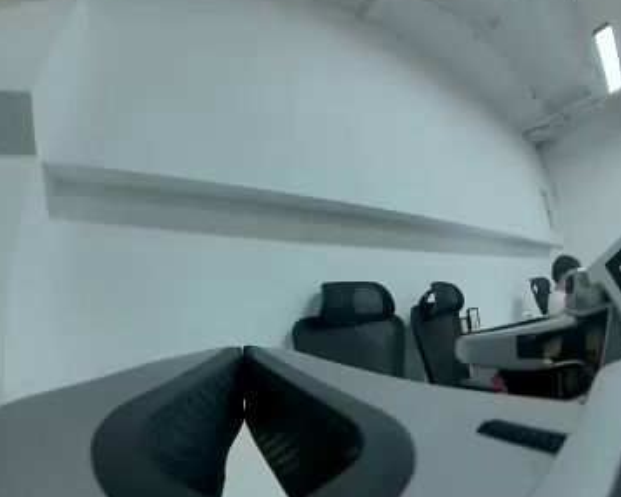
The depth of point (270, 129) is 101.8 cm.
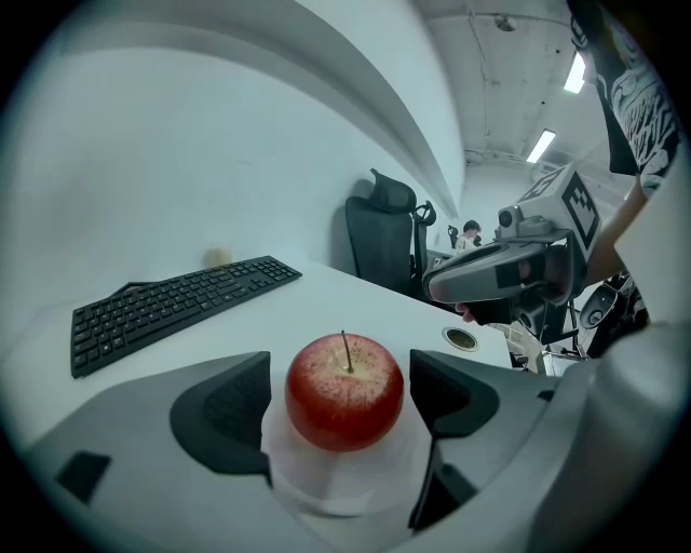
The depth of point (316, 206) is 56.6 cm.
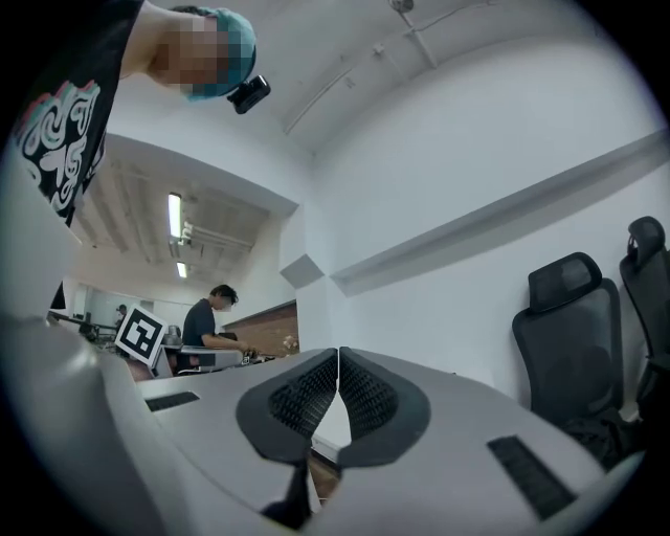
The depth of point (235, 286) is 364.5 cm.
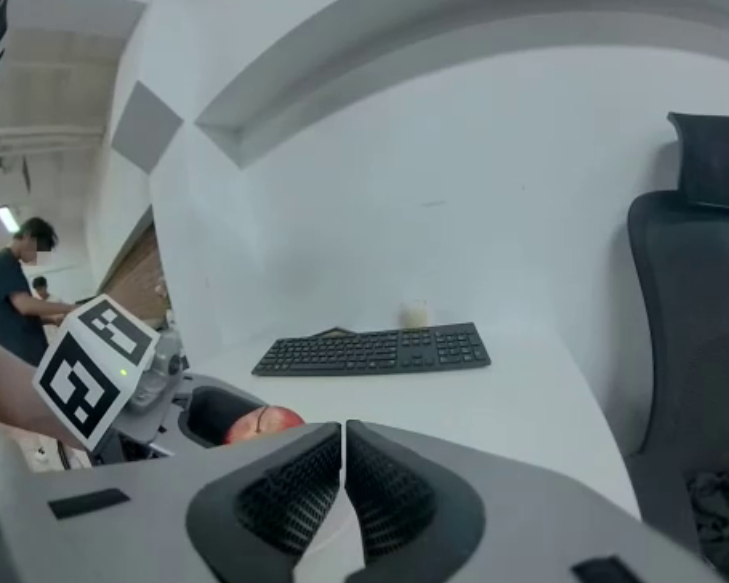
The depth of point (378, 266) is 58.9 cm.
